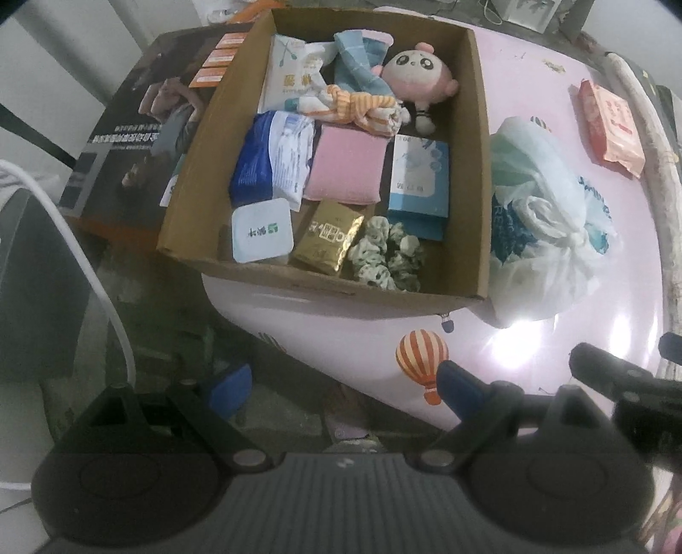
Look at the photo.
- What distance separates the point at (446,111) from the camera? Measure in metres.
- About 0.367 m.
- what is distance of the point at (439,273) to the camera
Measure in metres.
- About 0.349 m.
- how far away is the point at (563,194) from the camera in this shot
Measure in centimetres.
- About 26.1 cm.
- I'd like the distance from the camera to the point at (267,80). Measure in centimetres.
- About 35.0 cm.
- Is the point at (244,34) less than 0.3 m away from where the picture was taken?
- No.
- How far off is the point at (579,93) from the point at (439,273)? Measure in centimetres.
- About 52.3 cm.
